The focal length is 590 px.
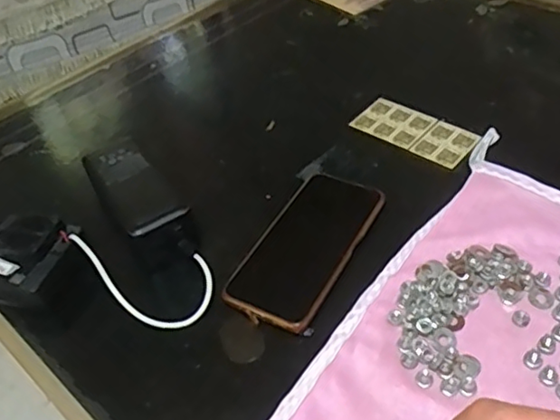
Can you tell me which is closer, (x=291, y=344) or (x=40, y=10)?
(x=291, y=344)

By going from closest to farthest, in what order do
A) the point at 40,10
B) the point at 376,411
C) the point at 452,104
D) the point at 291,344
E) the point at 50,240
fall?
the point at 376,411, the point at 291,344, the point at 50,240, the point at 452,104, the point at 40,10

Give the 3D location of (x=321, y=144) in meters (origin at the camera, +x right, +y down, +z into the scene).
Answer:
(0.044, -0.069, 0.612)

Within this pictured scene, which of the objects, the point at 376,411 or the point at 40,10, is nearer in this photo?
the point at 376,411

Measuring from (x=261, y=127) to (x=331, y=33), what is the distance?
216 millimetres

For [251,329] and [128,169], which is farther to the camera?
[128,169]

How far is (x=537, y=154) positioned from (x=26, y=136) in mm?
536

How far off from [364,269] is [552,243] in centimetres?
15.7

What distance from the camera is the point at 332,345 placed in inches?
17.13

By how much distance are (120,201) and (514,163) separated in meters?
0.368

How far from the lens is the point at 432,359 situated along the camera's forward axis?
0.416 m

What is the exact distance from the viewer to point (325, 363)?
42.7 cm

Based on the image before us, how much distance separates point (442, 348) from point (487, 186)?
0.565 feet

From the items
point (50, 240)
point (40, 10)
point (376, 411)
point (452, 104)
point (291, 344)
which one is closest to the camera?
point (376, 411)

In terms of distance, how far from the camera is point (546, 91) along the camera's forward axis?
62.0cm

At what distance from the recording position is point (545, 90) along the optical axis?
62.2 centimetres

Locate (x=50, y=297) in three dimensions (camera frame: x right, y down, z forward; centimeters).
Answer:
(-18.4, 7.0, 48.4)

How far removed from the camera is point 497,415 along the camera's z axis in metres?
0.318

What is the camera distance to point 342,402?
403mm

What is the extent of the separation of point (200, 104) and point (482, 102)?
1.022 feet

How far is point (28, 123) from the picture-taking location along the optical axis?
661 mm

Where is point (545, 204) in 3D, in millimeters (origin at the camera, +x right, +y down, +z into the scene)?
(234, -5, 505)

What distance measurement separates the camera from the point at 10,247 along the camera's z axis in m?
0.487
